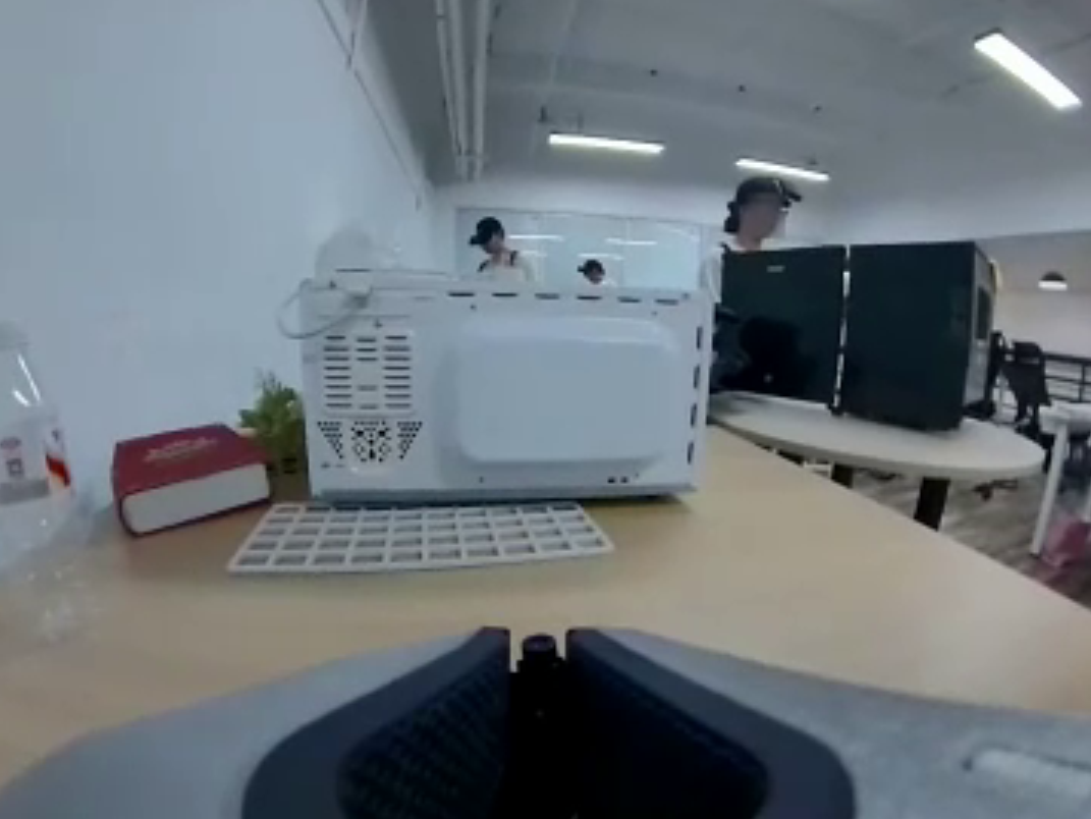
Input: How far does the white appliance near (444, 386) extend at its longest, in centimetres? Just the number.
Output: 45.2
Input: 10 cm wide hole, the white appliance near (444, 386) pass or not
(yes/no)
Output: no
Input: What's the range from the camera to the white appliance near (444, 386), in centimetres? Just the number.
Output: 48.0
